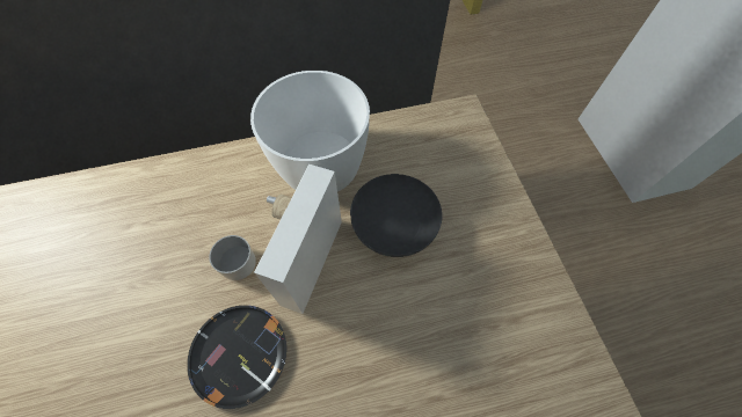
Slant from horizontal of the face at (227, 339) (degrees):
0 deg
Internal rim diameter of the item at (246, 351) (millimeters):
138 mm
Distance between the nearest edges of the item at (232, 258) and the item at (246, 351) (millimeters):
45 mm
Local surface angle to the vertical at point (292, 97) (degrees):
6 deg
